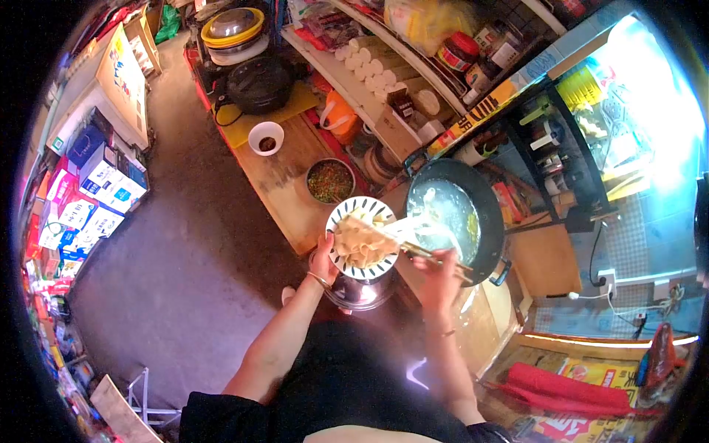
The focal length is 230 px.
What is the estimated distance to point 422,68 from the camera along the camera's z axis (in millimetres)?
440

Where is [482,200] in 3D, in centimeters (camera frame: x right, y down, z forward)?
(40.7, -10.7, 72.8)

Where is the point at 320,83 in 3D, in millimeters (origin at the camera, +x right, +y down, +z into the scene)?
(-237, -750, 960)

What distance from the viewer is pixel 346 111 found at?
2.819ft

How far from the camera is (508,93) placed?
1.032 feet

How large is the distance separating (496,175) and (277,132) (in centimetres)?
88.0

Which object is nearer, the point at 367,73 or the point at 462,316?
the point at 367,73

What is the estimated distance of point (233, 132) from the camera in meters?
0.84

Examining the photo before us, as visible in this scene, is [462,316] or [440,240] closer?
[440,240]

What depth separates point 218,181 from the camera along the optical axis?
1.28 meters

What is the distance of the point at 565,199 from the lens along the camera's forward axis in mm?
535

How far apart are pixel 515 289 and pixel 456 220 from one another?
0.60 metres

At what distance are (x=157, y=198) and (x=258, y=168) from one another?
1096 millimetres

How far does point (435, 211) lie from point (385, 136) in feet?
0.97

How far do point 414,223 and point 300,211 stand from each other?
1.592ft

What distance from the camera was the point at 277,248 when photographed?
1362 millimetres

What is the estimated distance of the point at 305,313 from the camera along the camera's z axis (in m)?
0.41

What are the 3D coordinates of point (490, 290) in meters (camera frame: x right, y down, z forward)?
(0.531, 0.255, 0.858)

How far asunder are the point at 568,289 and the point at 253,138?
1565 millimetres

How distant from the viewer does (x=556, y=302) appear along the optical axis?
0.83m
